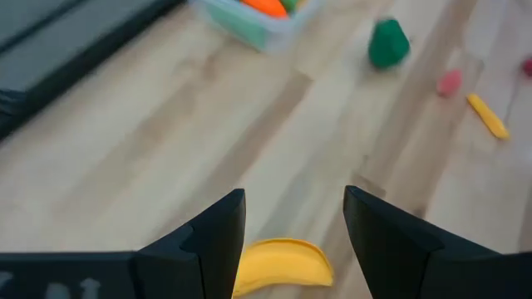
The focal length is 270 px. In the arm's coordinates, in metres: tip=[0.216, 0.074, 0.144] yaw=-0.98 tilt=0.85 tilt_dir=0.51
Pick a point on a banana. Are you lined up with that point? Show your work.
Banana: pixel (281, 266)
Where the gripper would land if lowered vertically: (266, 250)
Gap right in the image ≈ 0.012 m
Gap up in the image ≈ -0.012 m
Image right, in the arm's axes = (cos(yaw), sin(yaw)) = (cos(-0.98), sin(-0.98)) = (0.557, -0.830)
Image up, in the arm's axes = (-sin(yaw), cos(yaw)) = (0.830, 0.557)
Move = gap right * image right + gap up * image up = 0.012 * (0.557, -0.830) + (-0.012) * (0.830, 0.557) = (-0.003, -0.017) m
Target = tip + move = (0.216, 0.074) + (-0.003, -0.017) = (0.213, 0.057) m
Length of the move = sqrt((-0.003)^2 + (-0.017)^2) = 0.017 m
Lined up (within 0.02 m)? 0.017 < 0.02, so yes
